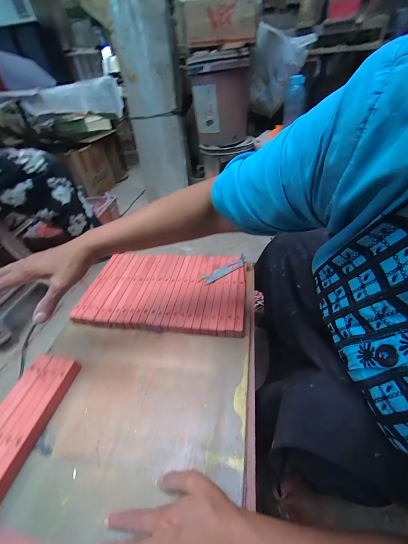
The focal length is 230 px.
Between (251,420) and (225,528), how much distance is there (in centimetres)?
12.6

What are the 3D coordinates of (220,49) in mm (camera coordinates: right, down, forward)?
(78, -1028, 1073)

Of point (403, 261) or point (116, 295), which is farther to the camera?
point (116, 295)

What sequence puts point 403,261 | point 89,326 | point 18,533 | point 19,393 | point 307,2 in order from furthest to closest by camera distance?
point 307,2 → point 89,326 → point 19,393 → point 18,533 → point 403,261

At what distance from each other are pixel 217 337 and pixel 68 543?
0.320 m

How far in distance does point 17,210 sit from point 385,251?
3.691 feet

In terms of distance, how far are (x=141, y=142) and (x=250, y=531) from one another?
5.356ft

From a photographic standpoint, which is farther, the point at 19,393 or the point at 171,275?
the point at 171,275

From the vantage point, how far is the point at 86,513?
285 millimetres

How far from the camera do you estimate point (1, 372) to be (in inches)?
31.15

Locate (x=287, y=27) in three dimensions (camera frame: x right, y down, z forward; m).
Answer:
(0.469, -1.373, 1.305)

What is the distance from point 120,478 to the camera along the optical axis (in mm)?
308

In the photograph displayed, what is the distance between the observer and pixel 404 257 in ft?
0.598

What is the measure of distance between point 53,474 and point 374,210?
49.2cm

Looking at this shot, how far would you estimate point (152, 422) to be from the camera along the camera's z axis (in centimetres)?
35.4

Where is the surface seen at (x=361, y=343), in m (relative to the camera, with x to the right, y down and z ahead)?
(0.148, 0.067, 0.218)

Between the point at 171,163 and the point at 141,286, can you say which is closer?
the point at 141,286

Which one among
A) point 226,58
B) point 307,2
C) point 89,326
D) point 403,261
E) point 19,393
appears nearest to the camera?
point 403,261

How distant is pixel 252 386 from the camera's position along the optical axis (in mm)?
382

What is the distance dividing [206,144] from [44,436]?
130.2cm

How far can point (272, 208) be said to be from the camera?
0.255 meters

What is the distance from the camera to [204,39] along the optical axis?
1.055m

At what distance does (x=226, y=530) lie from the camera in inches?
9.43
